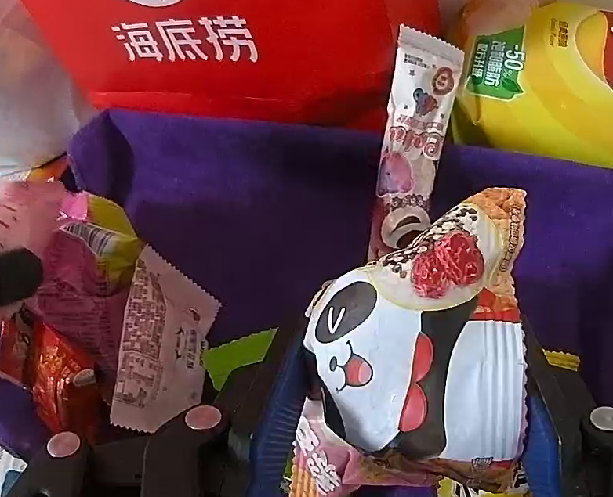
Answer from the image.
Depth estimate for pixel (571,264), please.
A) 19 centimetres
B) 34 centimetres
A
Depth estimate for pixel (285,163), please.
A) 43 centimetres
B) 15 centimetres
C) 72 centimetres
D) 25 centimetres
D
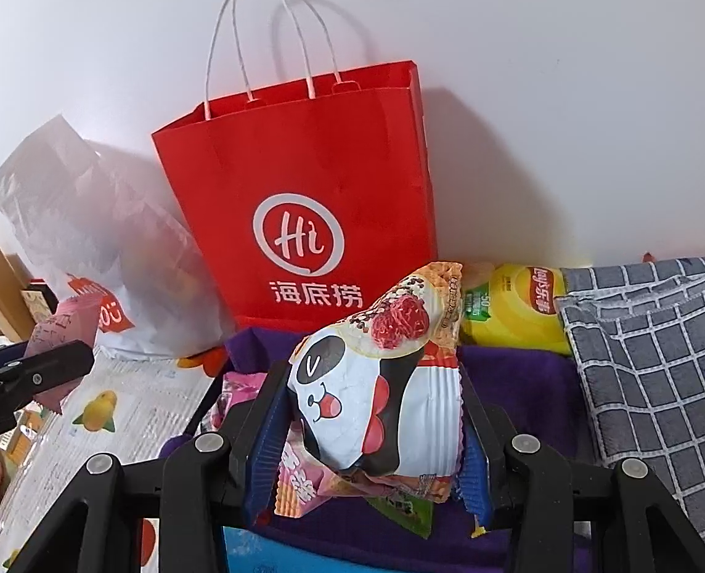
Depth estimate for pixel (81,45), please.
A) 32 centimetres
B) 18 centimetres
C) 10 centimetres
A
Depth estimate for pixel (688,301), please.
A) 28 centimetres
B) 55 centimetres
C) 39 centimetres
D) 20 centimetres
A
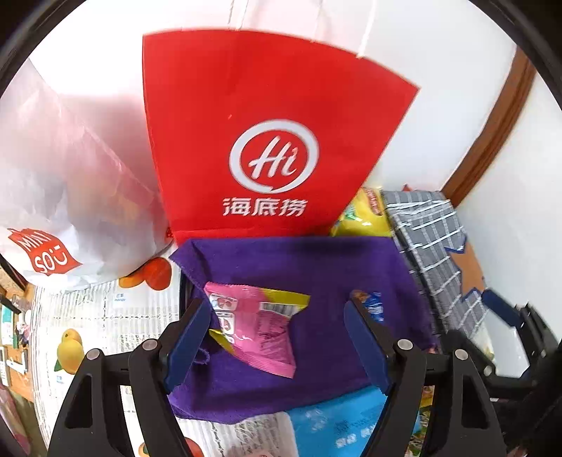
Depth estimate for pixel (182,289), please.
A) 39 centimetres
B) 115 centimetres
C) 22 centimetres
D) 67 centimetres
C
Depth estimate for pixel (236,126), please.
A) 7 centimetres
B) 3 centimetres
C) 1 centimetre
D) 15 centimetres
D
